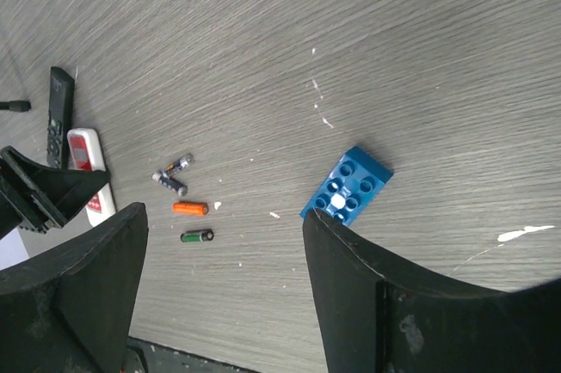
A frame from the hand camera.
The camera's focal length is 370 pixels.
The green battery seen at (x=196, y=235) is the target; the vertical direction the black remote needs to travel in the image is down.
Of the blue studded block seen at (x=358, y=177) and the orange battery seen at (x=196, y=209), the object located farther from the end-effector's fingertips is the orange battery.
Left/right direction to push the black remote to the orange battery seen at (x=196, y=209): right.
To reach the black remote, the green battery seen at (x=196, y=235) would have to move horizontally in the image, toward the left.
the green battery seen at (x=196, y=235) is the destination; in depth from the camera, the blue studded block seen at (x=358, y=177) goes farther
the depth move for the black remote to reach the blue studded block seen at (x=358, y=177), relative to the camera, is closer
